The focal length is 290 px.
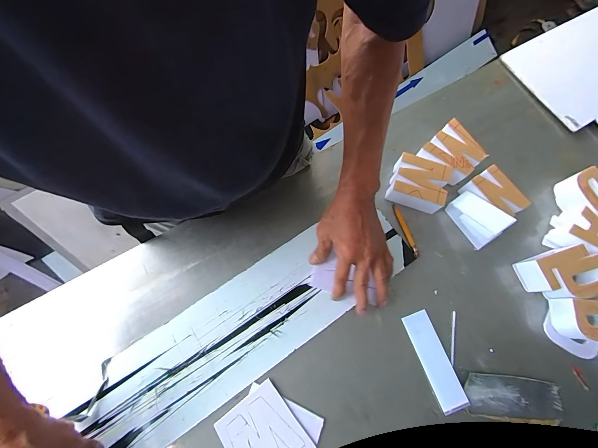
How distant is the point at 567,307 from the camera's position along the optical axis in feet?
1.432

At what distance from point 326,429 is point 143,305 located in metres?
0.316

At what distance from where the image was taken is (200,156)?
0.279 meters

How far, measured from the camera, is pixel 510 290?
47.9 cm

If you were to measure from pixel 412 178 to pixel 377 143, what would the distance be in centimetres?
12.6

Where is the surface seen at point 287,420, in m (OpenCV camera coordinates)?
(-0.016, 0.267, 0.396)

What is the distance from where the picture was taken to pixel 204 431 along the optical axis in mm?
389

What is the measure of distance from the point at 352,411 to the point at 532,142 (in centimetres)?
56.5

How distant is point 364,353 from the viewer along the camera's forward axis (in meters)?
0.430

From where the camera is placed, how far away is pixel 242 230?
1.569ft

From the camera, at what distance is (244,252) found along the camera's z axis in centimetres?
46.6

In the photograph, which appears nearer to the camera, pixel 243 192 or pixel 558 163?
pixel 243 192

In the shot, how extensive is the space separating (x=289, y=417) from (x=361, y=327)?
157 mm

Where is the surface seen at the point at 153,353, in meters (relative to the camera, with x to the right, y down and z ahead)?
(-0.209, 0.185, 0.418)

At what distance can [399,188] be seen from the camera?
1.501 ft

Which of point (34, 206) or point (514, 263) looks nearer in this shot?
point (514, 263)

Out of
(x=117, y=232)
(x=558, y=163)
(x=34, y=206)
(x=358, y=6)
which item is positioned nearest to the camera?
(x=358, y=6)

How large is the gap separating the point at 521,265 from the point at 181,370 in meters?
0.536

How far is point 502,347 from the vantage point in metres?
0.436

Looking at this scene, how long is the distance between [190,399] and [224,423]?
0.057 metres

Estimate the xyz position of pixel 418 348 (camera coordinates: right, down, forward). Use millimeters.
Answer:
(176, 184, 431)

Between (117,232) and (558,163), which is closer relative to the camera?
(558,163)

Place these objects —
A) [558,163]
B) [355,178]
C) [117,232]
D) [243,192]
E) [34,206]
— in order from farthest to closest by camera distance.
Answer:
[117,232] → [34,206] → [558,163] → [355,178] → [243,192]
